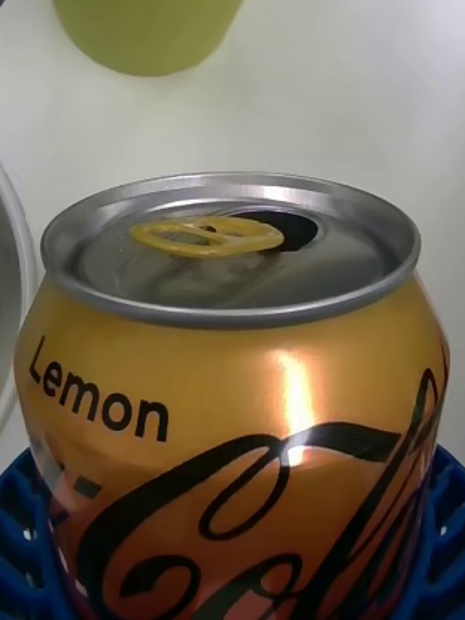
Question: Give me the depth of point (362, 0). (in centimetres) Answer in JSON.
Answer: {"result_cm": 53.3}

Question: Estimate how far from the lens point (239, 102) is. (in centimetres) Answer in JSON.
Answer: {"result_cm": 49.9}

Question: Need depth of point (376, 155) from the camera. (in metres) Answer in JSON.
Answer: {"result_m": 0.518}

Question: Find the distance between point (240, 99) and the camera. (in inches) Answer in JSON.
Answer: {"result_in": 19.6}

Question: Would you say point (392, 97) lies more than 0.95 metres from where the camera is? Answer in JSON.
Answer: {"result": false}

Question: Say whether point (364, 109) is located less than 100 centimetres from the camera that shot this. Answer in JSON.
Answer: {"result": true}

